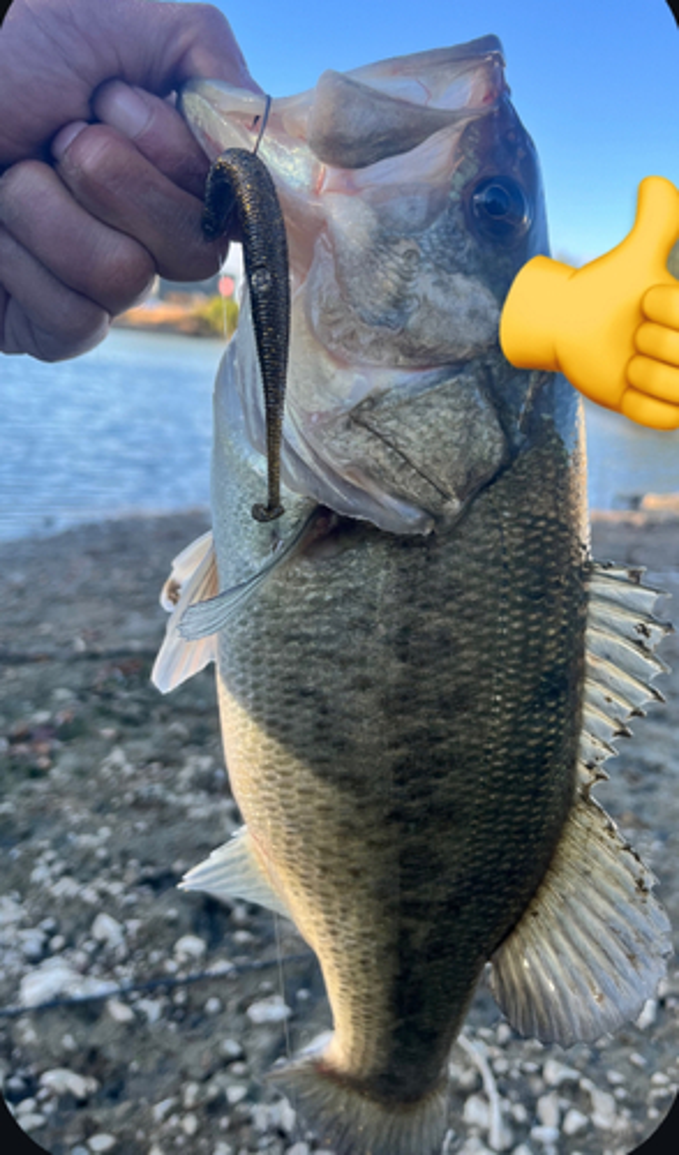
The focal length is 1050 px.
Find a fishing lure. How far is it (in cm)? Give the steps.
Location: (264, 278)
Opposite edges: (269, 98), (282, 509)
Apparent span = sqrt((282 - 269)**2 + (509 - 98)**2) = 411 px
True span ~ 12.5 cm
Depth = focal length * true span / apparent span = 1050 * 12.5 / 411 = 31.9 cm
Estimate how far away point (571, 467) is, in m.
0.40
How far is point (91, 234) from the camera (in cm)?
41.1
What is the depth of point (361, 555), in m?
0.39
